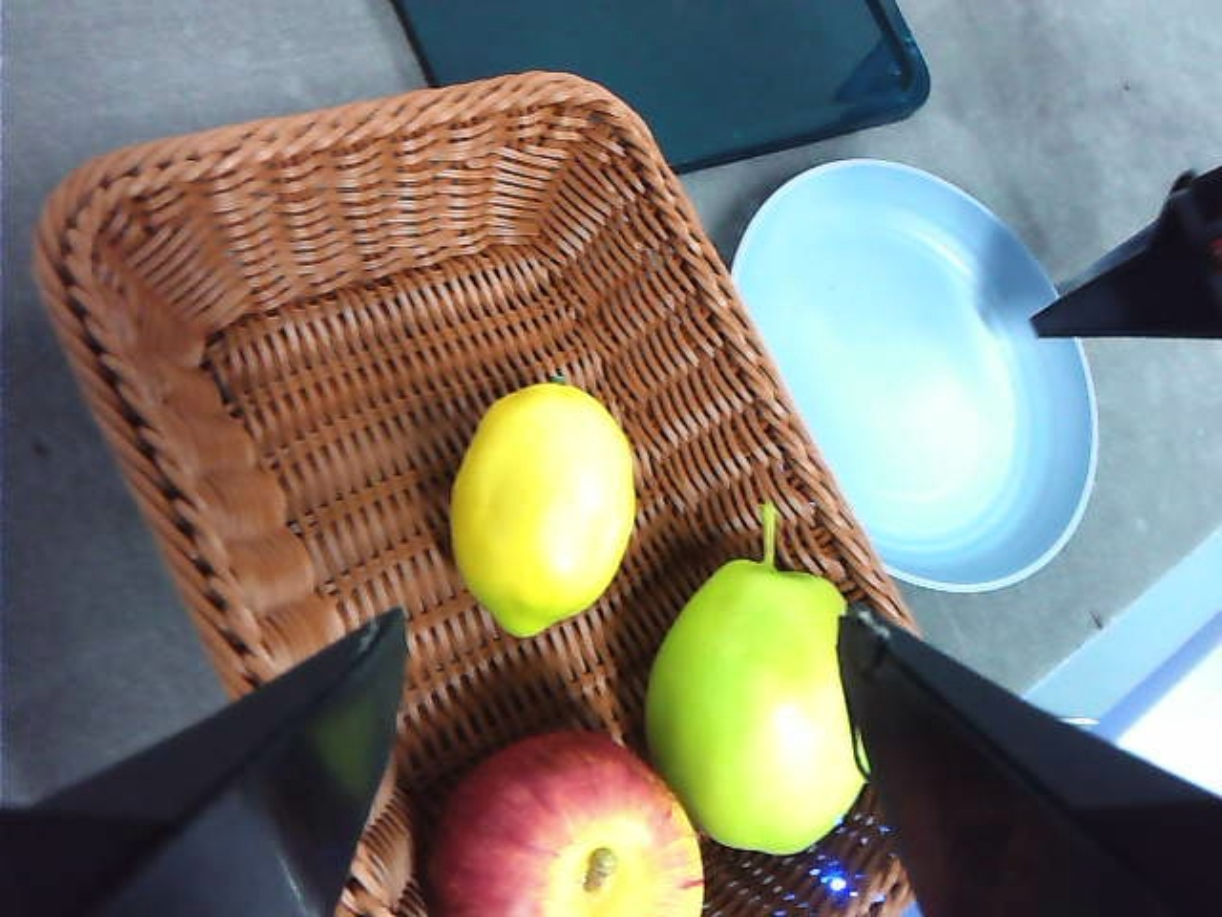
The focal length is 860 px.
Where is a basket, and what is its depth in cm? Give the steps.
Position in the image: (230, 362)
Endpoints: (176, 579), (734, 293)
Apparent span = √((734 - 176)² + (579 - 293)²) = 627 px
True span ≈ 19.7 cm
Depth = focal length · true span / apparent span = 860 · 19.7 / 627 = 27.0 cm
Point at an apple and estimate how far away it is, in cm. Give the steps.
Position in the image: (566, 837)
Endpoints: (440, 823), (690, 823)
Apparent span = 690 - 440 = 250 px
True span ≈ 6.9 cm
Depth = focal length · true span / apparent span = 860 · 6.9 / 250 = 23.7 cm
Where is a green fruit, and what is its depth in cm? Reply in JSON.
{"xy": [749, 698], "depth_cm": 24.7}
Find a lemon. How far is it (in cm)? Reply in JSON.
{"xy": [541, 501], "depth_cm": 25.2}
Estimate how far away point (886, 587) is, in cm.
29.7
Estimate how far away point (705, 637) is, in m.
0.27
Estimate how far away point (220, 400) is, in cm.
28.1
